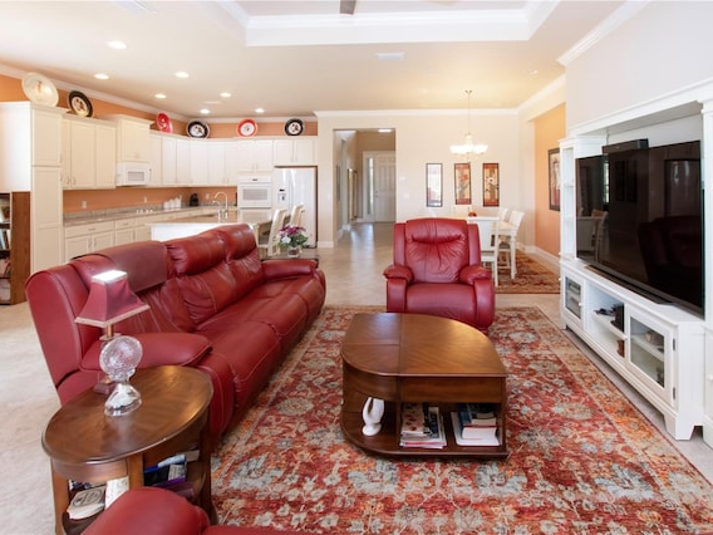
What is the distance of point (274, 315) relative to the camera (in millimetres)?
3406

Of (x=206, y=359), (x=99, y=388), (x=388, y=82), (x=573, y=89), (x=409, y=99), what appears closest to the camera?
(x=99, y=388)

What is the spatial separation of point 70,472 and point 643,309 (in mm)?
2913

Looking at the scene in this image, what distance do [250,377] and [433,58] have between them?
15.5 ft

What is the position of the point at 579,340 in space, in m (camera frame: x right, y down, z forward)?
(1.87, 0.62, 4.22)

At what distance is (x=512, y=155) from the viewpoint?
9836 mm

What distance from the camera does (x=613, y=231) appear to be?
3.75m

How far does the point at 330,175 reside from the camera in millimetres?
10439

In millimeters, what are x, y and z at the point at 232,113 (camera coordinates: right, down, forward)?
(-2547, -3169, 10373)

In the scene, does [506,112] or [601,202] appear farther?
[506,112]

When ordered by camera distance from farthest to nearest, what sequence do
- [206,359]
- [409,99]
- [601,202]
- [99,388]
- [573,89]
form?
[409,99]
[573,89]
[601,202]
[206,359]
[99,388]

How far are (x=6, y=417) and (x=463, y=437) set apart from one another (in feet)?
8.47

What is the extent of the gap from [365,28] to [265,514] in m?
4.80

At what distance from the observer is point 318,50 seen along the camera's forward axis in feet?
18.4

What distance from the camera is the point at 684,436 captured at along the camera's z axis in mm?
2545

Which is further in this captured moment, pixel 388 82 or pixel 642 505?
pixel 388 82

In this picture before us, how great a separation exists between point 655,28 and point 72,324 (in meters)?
4.14

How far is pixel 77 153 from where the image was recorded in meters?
6.92

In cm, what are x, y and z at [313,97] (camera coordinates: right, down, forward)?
(-73, -288, 851)

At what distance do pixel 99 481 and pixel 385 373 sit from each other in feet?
4.14

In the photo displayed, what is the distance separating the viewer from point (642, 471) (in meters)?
2.27

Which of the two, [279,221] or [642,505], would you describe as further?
[279,221]

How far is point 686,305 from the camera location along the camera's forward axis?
2714 mm
